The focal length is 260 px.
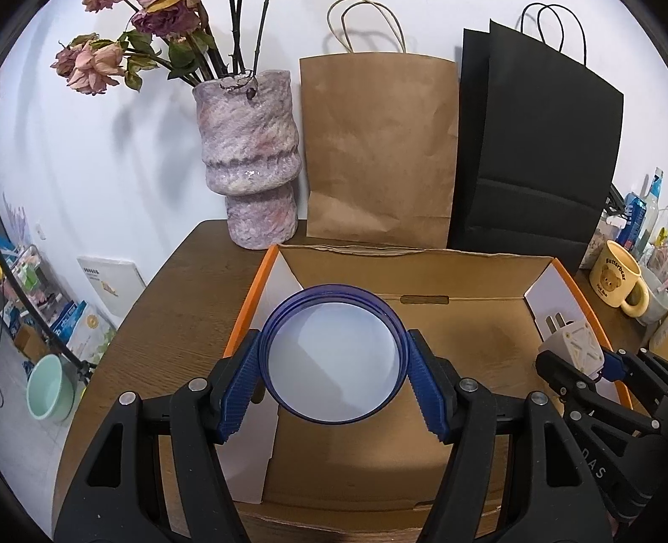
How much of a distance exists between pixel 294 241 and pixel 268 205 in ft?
0.24

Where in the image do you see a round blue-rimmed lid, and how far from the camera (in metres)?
[332,357], 0.113 metres

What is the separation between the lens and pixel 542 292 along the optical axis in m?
0.24

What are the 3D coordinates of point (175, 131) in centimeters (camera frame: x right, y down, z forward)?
(-28.2, -24.6, 35.0)

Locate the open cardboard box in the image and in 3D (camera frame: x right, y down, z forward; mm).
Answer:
[470,335], at (141, 67, 238)

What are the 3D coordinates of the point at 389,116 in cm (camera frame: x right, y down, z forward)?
(6.6, -18.4, 26.5)

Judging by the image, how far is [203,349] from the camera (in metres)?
0.23

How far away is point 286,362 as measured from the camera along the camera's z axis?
4.39 inches

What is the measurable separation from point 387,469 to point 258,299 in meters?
0.17

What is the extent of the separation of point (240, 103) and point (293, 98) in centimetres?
10.6

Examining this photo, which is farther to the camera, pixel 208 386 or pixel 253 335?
pixel 253 335

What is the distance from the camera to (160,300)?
284 mm

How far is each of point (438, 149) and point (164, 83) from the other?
0.46 metres

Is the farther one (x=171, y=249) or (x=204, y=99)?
(x=171, y=249)

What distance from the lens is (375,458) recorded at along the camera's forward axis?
15.7 cm

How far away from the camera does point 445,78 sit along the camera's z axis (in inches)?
8.88

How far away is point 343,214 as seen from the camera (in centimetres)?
35.1

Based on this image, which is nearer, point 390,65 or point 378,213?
point 390,65

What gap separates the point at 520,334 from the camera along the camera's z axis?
231mm
